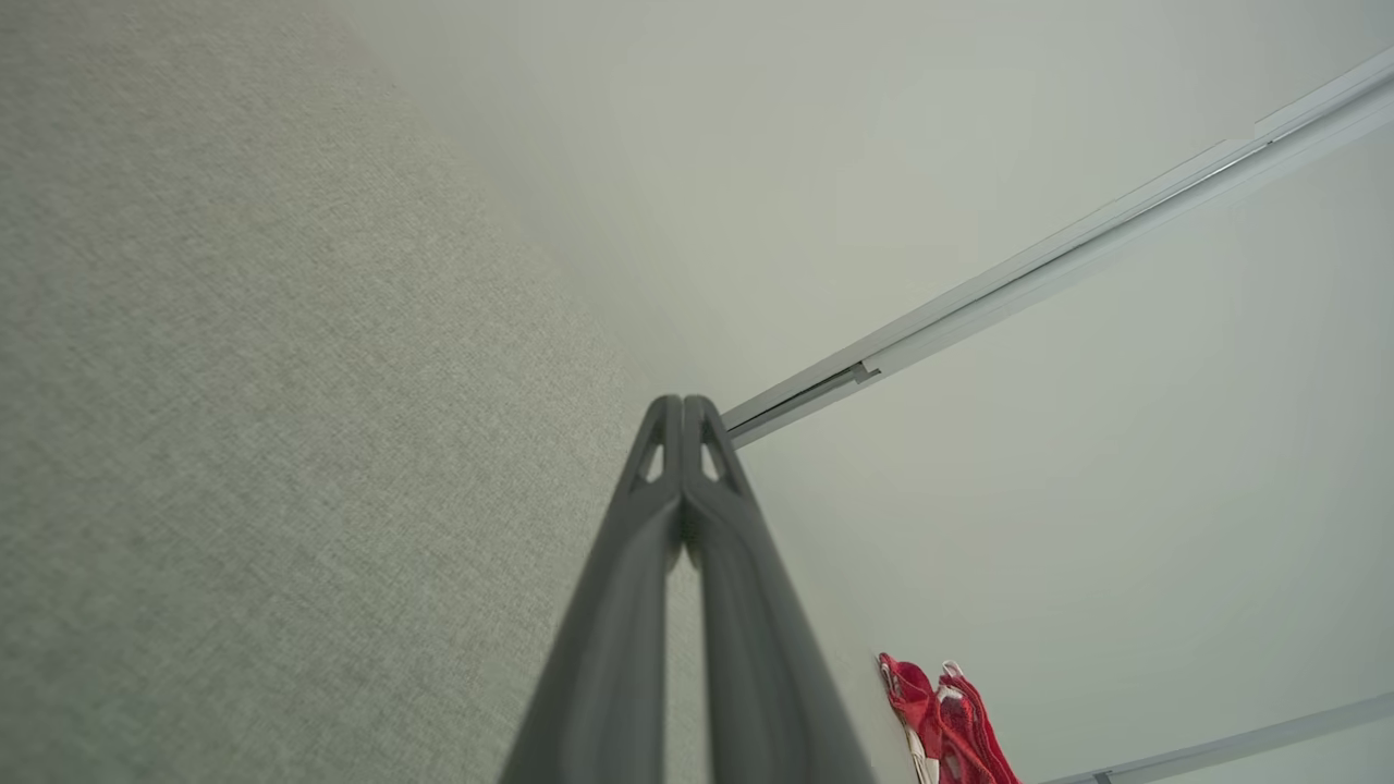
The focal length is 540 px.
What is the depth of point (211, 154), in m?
0.205
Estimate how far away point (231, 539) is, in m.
0.147
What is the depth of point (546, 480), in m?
0.264
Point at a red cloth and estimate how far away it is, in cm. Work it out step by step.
Position in the image: (941, 711)
Edge pixels: (919, 738), (981, 698)
Span in the image = √((981 − 919)² + (738 − 698)²) = 74 px
Real span ≈ 7.5 cm
Depth = focal length × real span / span in the image = 540 × 7.5 / 74 = 54.7 cm
